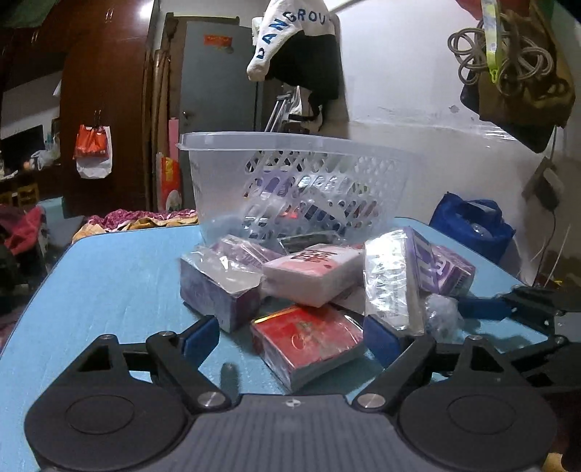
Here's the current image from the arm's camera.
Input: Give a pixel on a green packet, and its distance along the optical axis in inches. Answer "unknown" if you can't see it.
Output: unknown
Input: Distance from camera to the blue table located at (109, 276): does it exceed 4 in? Write 1 for yes and 0 for no. Answer "unknown" if you can't see it.
Output: 1
Input: Which is more close to camera, the red box located at (309, 341) or the point at (189, 113)? Answer "unknown" if you can't see it.
Output: the red box located at (309, 341)
Input: Where in the image can you see a pink box? Answer "unknown" if you can't see it.
Output: (312, 272)
